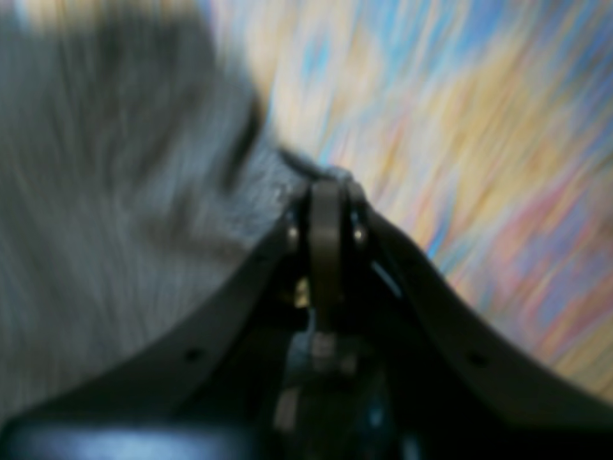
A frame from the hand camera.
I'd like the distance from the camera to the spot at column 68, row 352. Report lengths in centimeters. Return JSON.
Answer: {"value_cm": 18.7}
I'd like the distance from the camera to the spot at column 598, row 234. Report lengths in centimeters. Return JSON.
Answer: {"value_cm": 20.5}
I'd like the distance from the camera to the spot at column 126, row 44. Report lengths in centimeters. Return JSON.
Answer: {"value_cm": 20.3}
